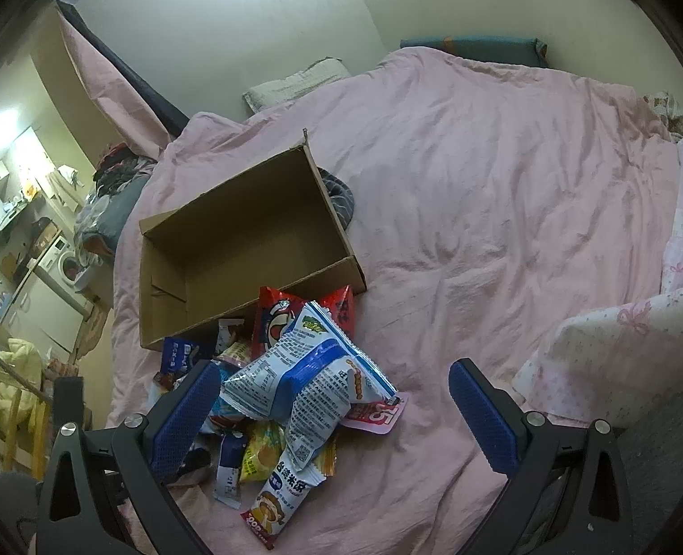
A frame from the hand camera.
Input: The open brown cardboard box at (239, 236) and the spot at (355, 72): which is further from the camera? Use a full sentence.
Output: In terms of distance to the camera, between the open brown cardboard box at (239, 236) and the spot at (355, 72) the larger belongs to the spot at (355, 72).
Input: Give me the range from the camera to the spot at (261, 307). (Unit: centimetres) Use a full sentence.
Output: The distance from the camera to the spot at (261, 307) is 24.4 cm.
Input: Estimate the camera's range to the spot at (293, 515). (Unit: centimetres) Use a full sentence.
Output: The camera is separated from the spot at (293, 515) by 16.0 cm.
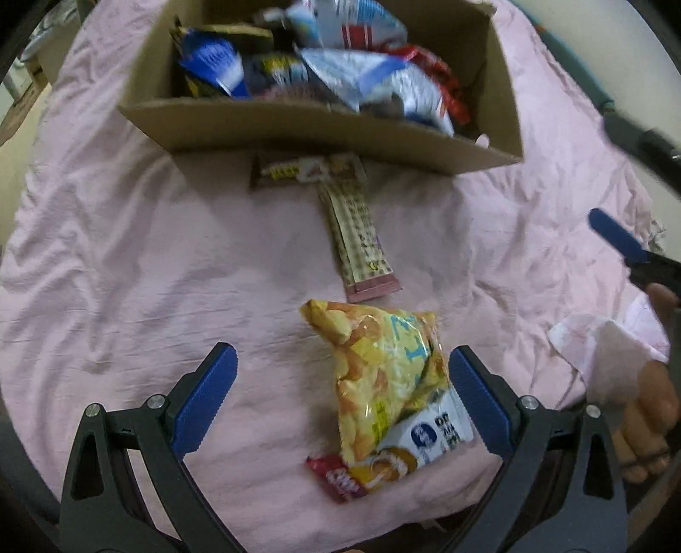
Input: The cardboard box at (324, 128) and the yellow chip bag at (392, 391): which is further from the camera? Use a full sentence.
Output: In terms of distance to the camera, between the cardboard box at (324, 128) and the yellow chip bag at (392, 391) the larger belongs to the cardboard box.
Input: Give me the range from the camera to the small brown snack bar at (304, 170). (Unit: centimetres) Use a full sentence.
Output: The distance from the camera to the small brown snack bar at (304, 170) is 17.5 cm.
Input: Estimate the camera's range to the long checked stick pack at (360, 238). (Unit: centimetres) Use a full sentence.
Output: The camera is separated from the long checked stick pack at (360, 238) by 18.3 cm.
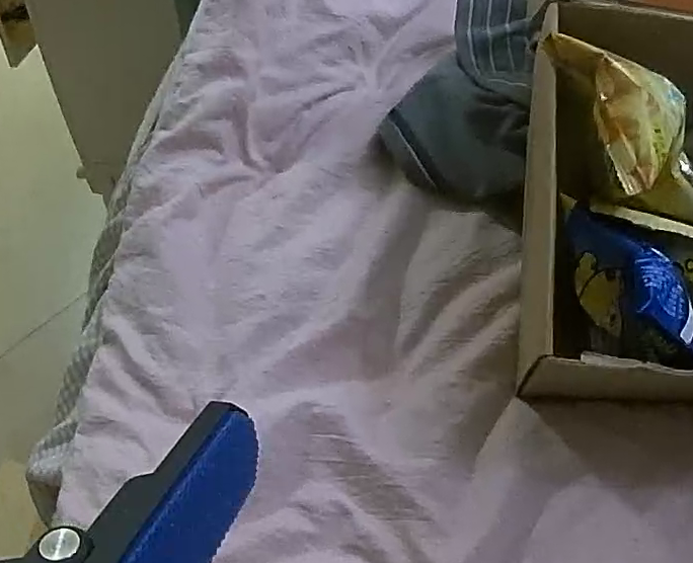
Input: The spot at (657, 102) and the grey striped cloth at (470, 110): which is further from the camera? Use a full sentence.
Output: In terms of distance to the camera, between the spot at (657, 102) and the grey striped cloth at (470, 110) the larger belongs to the grey striped cloth at (470, 110).
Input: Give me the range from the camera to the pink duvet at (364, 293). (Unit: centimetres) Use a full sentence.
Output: The distance from the camera to the pink duvet at (364, 293) is 34.8 cm.
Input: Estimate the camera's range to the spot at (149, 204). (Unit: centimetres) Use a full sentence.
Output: The camera is separated from the spot at (149, 204) by 39.4 cm.
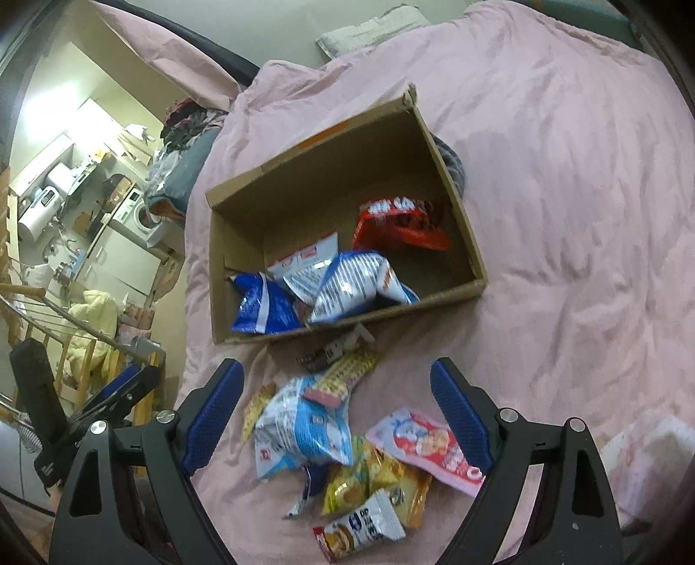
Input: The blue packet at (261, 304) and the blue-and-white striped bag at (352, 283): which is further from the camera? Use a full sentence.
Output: In terms of distance to the camera, between the blue packet at (261, 304) and the blue-and-white striped bag at (352, 283) the larger belongs to the blue packet.
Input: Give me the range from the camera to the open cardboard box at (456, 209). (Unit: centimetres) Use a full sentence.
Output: The distance from the camera to the open cardboard box at (456, 209) is 19.3 cm.
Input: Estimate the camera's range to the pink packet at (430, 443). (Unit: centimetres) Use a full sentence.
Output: The camera is separated from the pink packet at (430, 443) by 17.1 cm.
